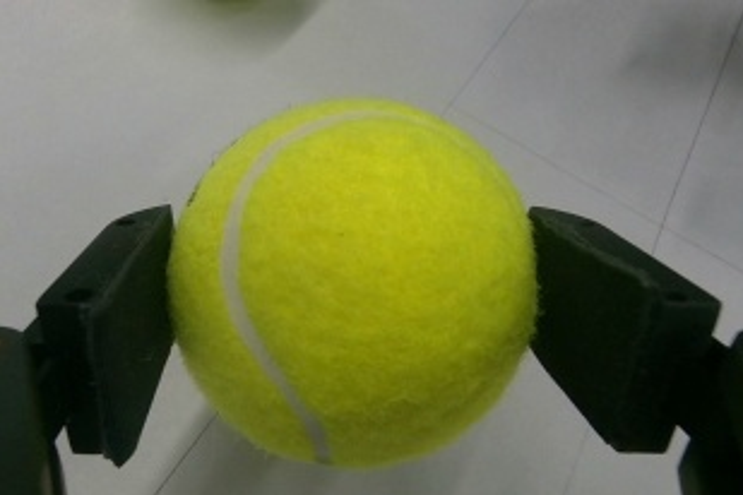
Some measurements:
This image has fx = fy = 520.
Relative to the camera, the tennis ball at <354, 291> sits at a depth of 80 mm.
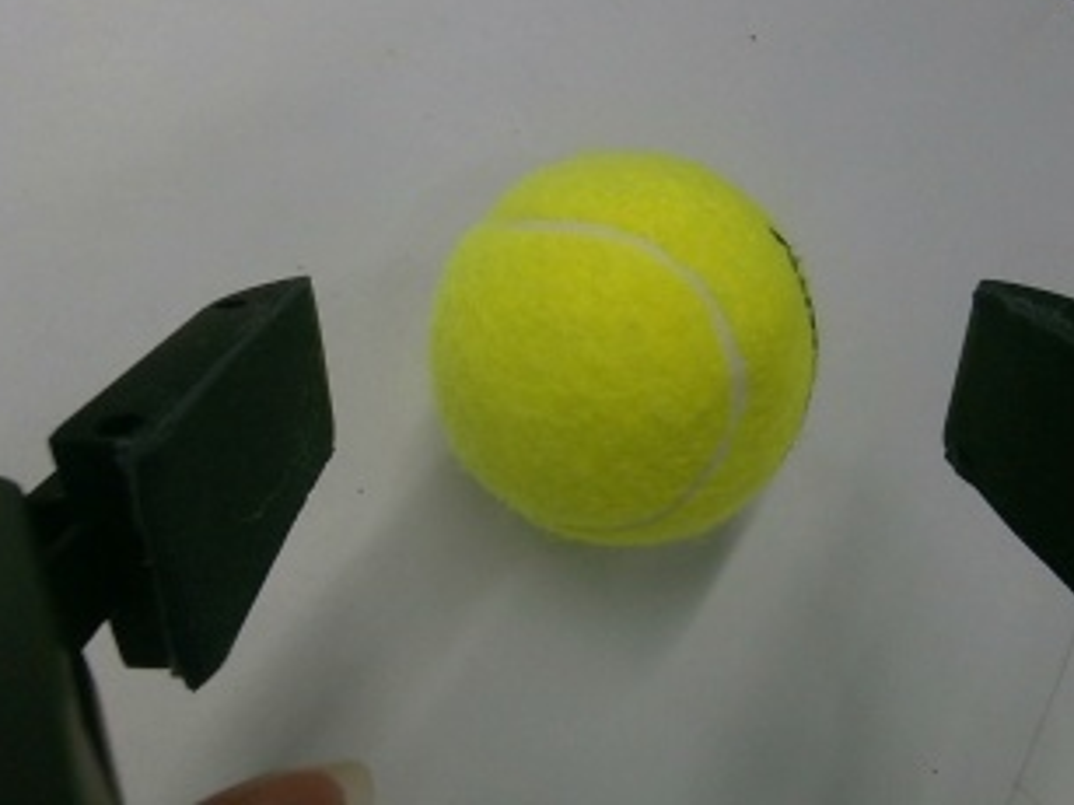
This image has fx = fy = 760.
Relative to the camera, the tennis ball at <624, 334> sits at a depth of 104 mm.
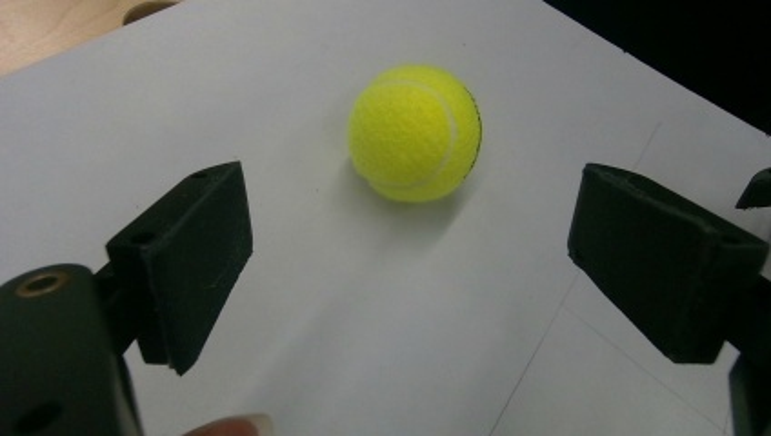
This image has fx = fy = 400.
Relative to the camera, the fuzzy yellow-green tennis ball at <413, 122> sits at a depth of 168 mm.
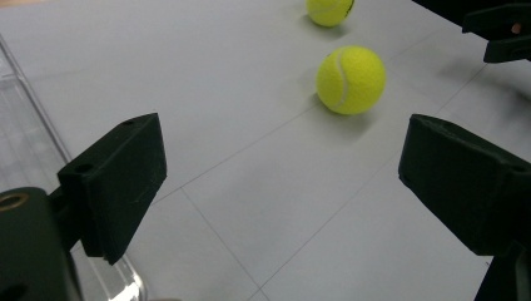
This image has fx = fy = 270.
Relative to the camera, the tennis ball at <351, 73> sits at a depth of 241 mm.
